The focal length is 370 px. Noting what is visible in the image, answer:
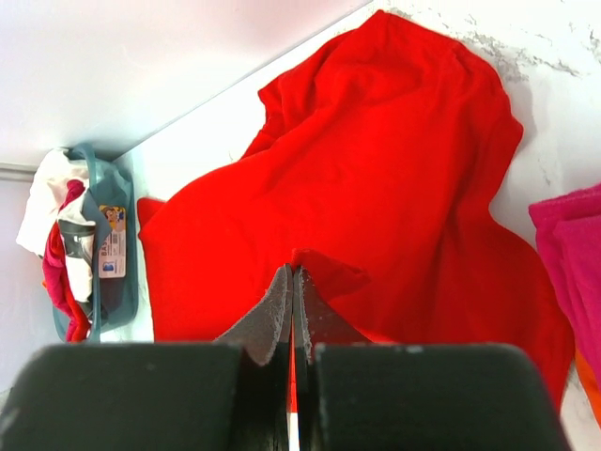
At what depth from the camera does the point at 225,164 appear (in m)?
0.500

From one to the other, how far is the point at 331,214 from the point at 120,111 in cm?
38.3

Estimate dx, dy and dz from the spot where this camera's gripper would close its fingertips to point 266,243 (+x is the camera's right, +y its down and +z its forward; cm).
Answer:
(-3.7, 0.0, 28.8)

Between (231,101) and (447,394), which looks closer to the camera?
(447,394)

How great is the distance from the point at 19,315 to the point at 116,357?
36.07 inches

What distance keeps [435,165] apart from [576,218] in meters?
0.107

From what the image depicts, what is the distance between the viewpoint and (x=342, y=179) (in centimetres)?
36.0

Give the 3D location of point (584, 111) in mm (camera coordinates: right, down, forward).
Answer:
(188, -76, 239)

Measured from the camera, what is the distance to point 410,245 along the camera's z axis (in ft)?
1.008

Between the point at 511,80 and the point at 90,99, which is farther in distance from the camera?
the point at 90,99

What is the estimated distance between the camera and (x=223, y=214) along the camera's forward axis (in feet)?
1.562

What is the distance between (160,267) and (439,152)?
0.488 m

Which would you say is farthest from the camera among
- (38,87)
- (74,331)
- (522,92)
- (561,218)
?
(74,331)

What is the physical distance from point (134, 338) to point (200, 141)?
1.309ft

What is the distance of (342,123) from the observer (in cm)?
35.3

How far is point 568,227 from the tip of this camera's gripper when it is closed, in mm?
157

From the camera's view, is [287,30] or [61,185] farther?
[61,185]

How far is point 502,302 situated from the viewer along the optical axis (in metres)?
0.263

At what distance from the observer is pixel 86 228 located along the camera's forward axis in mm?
559

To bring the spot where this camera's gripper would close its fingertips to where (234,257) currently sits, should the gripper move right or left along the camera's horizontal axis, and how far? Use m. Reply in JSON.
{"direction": "left", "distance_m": 0.082}

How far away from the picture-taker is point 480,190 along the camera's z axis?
272 millimetres

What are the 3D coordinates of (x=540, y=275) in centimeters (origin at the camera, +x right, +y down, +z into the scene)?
(16.2, 3.3, 24.4)

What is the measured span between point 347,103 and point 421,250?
0.149 m

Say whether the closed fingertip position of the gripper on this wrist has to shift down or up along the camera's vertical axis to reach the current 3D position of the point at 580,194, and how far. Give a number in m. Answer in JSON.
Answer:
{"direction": "up", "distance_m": 0.039}

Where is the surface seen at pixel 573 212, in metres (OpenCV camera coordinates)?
(0.154, -0.008, 0.204)

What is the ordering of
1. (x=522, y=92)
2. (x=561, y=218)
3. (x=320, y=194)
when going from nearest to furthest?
(x=561, y=218) → (x=522, y=92) → (x=320, y=194)

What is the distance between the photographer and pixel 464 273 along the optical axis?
0.280 metres
